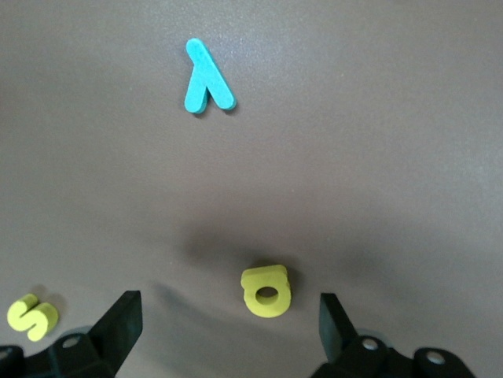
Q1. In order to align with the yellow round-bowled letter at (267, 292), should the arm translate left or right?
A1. Right

